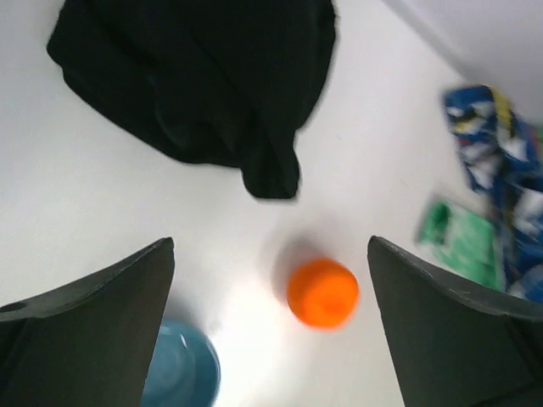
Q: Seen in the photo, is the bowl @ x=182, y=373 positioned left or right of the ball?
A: left
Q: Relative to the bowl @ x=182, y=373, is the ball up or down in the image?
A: up
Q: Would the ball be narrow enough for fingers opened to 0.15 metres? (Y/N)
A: Y.
